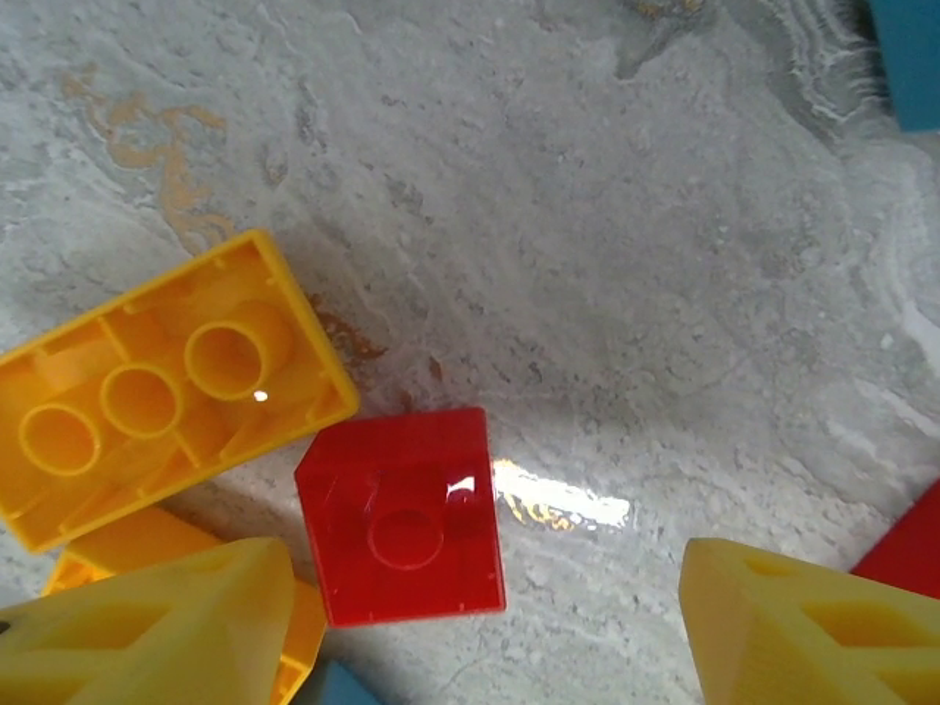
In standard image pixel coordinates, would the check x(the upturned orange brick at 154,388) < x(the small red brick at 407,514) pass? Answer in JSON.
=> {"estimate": "yes"}
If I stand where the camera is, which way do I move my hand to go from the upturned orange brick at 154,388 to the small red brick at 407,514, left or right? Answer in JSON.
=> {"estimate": "right"}
